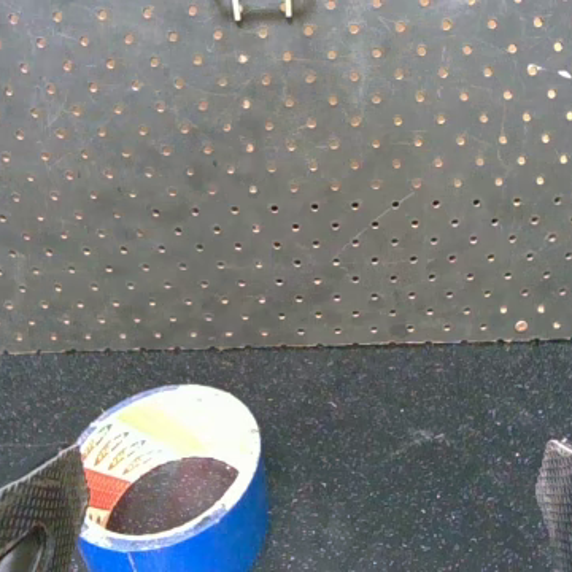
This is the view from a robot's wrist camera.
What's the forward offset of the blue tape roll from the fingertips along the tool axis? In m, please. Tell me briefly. 0.059 metres in the pointing direction.
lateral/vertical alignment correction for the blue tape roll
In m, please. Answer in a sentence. It needs 0.040 metres to the left and 0.113 metres down.
